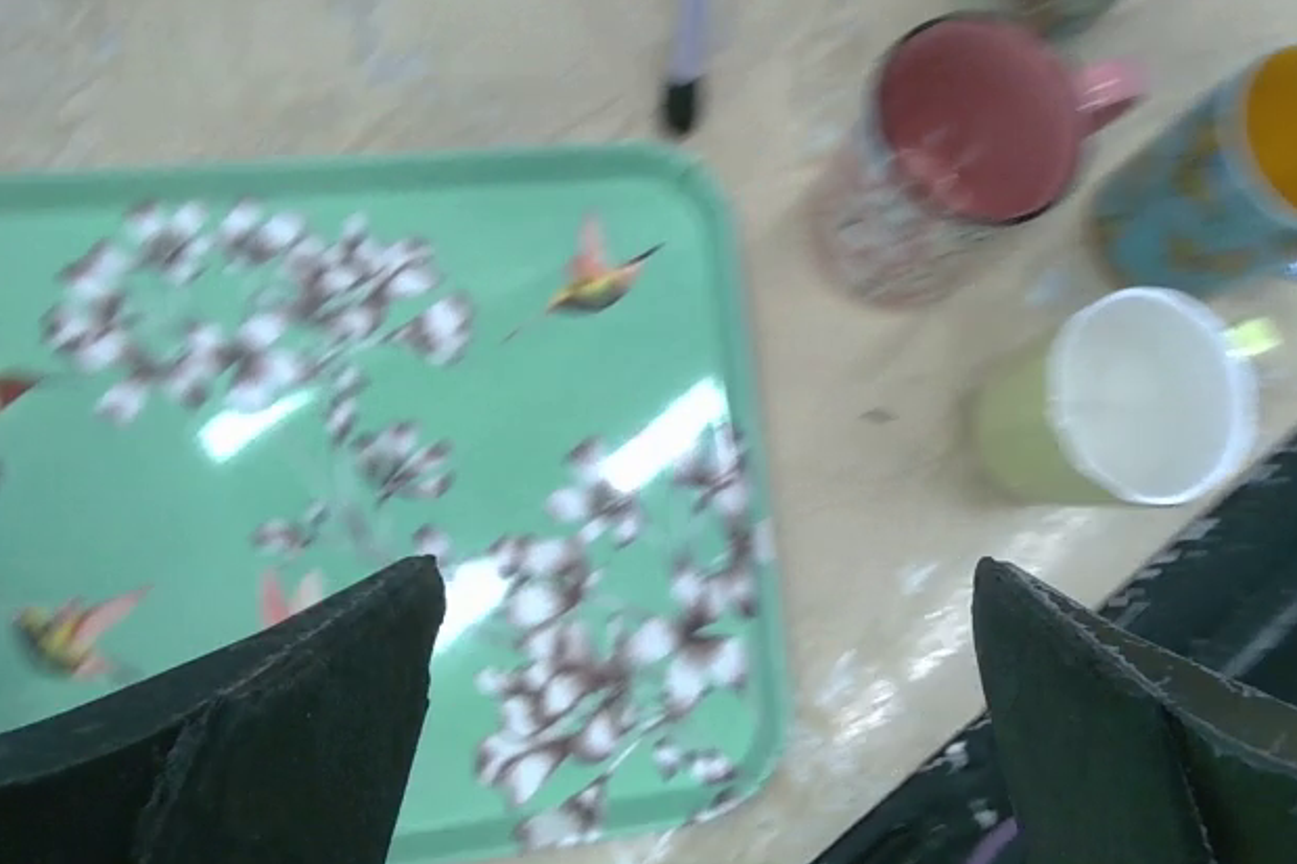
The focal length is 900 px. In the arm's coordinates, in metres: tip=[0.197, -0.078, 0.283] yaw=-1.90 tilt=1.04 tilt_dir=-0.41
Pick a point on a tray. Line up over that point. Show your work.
Tray: pixel (275, 375)
Going straight down, the gripper lands at: (655, 594)
Offset right in the picture ≈ -0.170 m
Offset up in the picture ≈ 0.094 m
Picture right, in the arm's axes = (cos(yaw), sin(yaw)) = (cos(-1.90), sin(-1.90)) = (-0.323, -0.946)
Picture up, in the arm's axes = (-sin(yaw), cos(yaw)) = (0.946, -0.323)
Move = offset right × picture right + offset up × picture up = -0.170 × (-0.323, -0.946) + 0.094 × (0.946, -0.323) = (0.144, 0.130) m
Target = tip + move = (0.197, -0.078) + (0.144, 0.130) = (0.341, 0.052) m
Distance to move = √(0.144² + 0.130²) = 0.194 m
Already lined up (within 0.02 m)? 0.194 ≥ 0.02, so no
